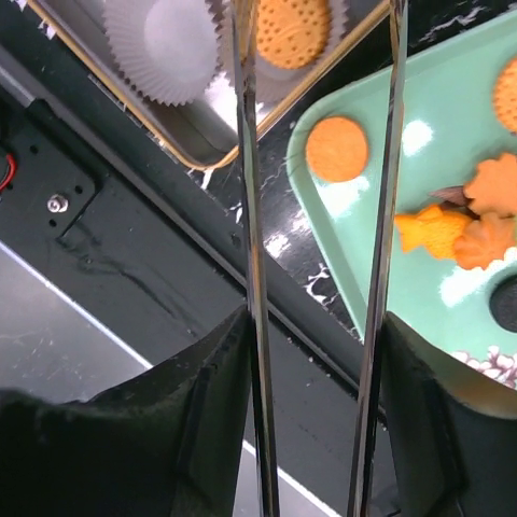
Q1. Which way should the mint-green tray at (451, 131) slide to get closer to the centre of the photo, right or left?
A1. Left.

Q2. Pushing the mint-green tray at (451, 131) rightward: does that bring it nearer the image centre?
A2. No.

